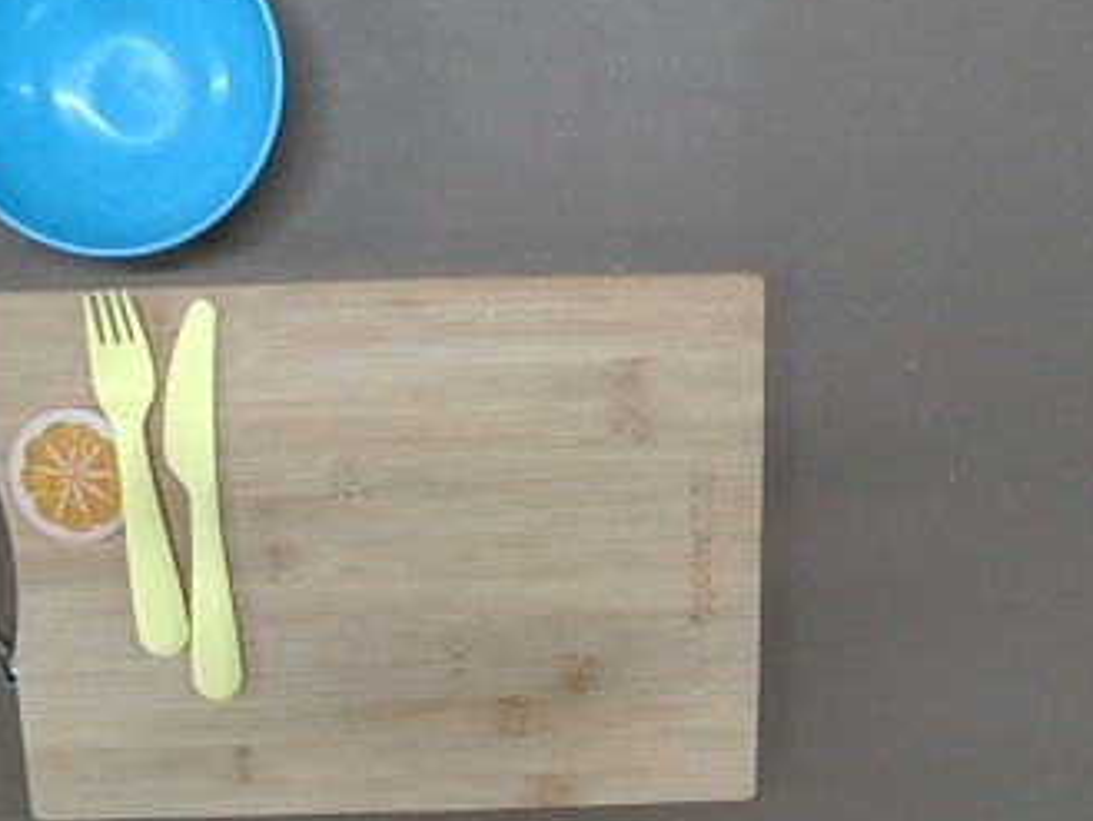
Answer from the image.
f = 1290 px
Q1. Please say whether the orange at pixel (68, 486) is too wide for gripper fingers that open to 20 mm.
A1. yes

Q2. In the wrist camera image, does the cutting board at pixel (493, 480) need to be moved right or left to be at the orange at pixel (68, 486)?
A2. left

